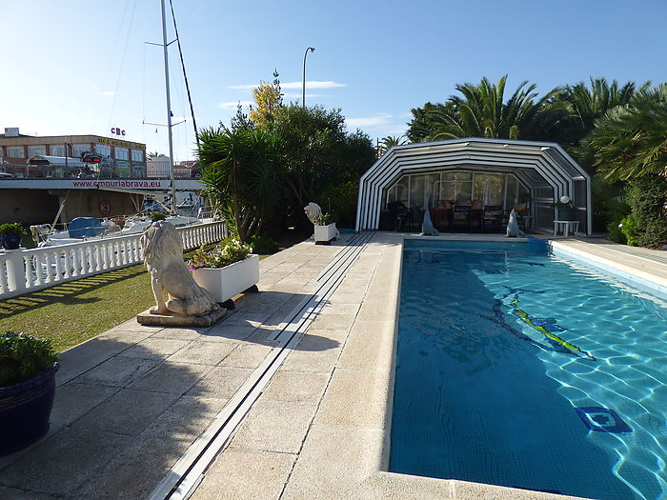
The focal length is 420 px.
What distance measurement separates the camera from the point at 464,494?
2219 mm

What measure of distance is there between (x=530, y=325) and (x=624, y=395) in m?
2.20

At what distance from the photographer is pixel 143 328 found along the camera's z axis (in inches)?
199

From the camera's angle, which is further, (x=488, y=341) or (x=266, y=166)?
(x=266, y=166)

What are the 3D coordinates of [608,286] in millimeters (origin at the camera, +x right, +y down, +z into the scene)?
(5705, 751, 8711)

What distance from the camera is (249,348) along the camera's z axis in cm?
439

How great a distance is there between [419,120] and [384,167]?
23114 mm

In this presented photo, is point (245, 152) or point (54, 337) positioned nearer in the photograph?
point (54, 337)

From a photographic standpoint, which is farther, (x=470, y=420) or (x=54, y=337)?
(x=54, y=337)

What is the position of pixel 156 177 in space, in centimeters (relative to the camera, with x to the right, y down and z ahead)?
(-1340, -549, 3183)

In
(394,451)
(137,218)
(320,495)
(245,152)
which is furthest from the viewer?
(137,218)

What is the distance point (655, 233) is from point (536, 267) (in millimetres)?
3581

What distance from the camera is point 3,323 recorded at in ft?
18.4

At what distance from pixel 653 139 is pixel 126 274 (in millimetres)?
13263

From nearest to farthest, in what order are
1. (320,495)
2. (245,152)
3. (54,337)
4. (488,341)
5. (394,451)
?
(320,495) < (394,451) < (54,337) < (488,341) < (245,152)

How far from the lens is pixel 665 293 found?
24.9ft

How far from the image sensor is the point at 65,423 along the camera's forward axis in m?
2.94

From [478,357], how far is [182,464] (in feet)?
13.1

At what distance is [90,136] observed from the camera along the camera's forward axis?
48.3 meters

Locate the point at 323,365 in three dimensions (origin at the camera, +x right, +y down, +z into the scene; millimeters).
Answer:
(-94, 1087, 3957)

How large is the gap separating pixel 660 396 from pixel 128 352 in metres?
5.47

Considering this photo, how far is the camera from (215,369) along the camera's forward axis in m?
3.86

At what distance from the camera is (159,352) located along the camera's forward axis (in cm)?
425
